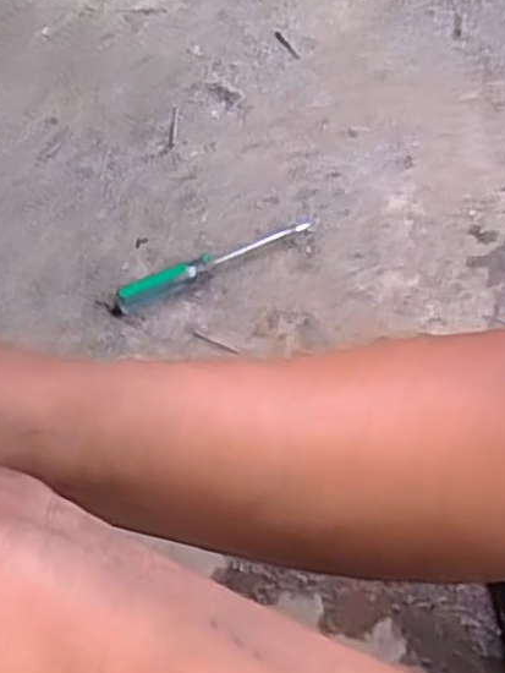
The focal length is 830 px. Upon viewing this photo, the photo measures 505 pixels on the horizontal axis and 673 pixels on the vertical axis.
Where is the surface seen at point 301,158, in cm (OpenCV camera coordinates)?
(4.6, -17.0, 78.2)

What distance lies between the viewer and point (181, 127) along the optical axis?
30.75 inches

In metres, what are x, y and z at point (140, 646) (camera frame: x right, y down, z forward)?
(-0.022, 0.060, 0.167)

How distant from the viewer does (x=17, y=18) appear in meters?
0.841

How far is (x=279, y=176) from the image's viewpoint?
77.3 cm

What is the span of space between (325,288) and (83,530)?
56.5cm

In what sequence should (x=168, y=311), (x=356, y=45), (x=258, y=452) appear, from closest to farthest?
(x=258, y=452) < (x=168, y=311) < (x=356, y=45)

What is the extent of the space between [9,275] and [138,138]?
18.1 centimetres

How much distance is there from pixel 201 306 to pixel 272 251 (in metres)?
0.082

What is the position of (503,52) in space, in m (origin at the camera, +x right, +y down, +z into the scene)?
(0.252, -0.287, 0.830)

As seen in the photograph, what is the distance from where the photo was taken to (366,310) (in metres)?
0.729

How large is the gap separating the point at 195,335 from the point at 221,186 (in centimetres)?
14.9

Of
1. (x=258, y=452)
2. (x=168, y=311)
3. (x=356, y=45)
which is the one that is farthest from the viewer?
(x=356, y=45)

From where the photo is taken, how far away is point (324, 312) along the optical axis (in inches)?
28.64

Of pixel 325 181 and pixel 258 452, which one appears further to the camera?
pixel 325 181

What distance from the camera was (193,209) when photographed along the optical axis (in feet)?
2.497

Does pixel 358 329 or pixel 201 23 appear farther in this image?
pixel 201 23

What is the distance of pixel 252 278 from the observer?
28.86 inches

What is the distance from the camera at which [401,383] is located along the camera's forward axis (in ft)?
0.983

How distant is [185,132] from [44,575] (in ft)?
2.194

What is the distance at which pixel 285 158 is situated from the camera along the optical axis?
78.2 cm

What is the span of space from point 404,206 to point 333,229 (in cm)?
7.0

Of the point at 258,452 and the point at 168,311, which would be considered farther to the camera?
the point at 168,311
